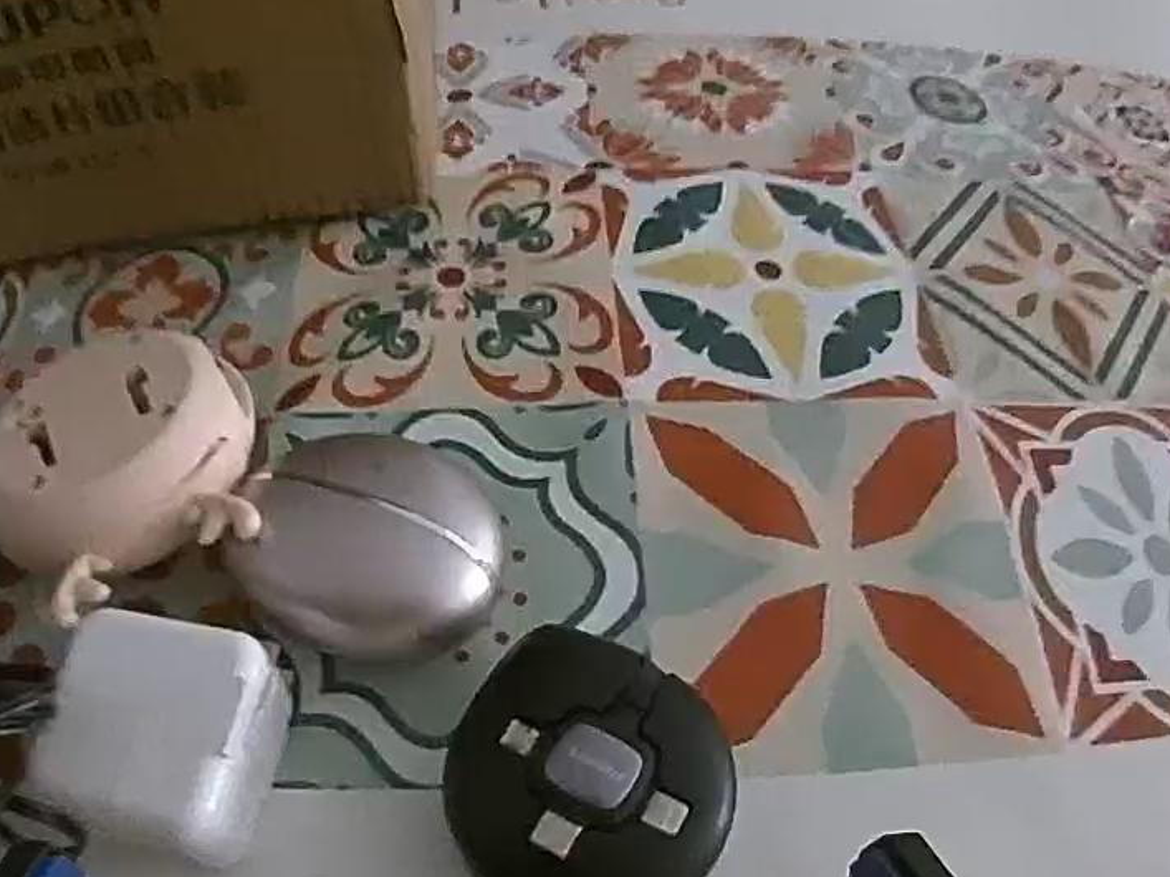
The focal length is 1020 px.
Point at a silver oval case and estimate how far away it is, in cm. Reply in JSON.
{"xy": [381, 555], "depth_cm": 20.4}
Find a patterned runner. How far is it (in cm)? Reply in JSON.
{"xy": [1026, 353], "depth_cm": 25.2}
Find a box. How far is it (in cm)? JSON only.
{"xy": [53, 38], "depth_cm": 23.1}
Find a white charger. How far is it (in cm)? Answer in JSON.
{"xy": [166, 733], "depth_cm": 18.6}
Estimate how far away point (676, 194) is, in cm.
29.6
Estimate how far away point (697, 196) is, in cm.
29.5
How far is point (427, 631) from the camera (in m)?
0.20
